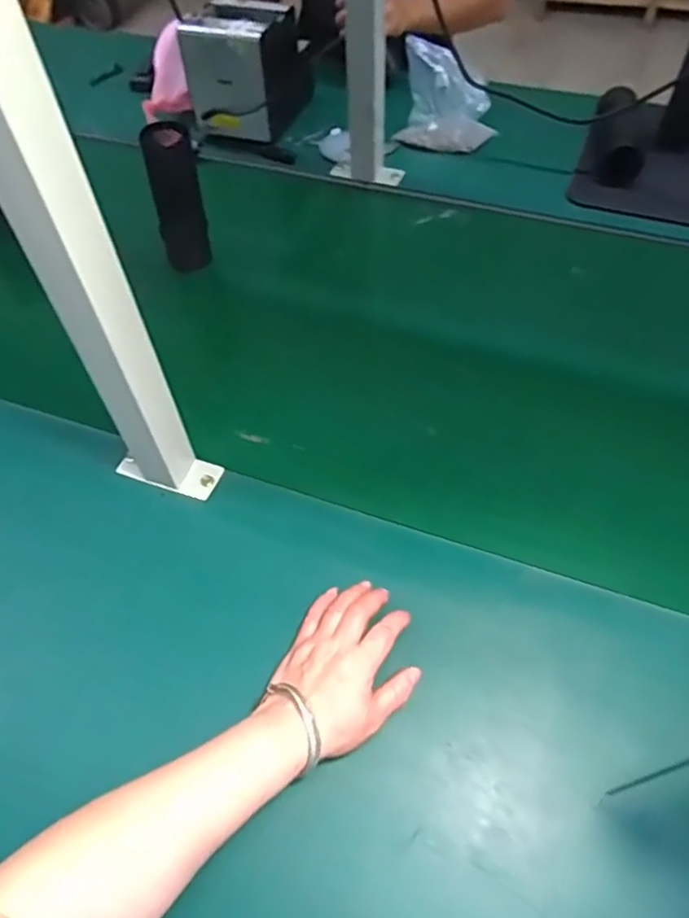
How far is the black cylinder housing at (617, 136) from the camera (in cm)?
88.5
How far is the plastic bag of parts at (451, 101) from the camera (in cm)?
90.8
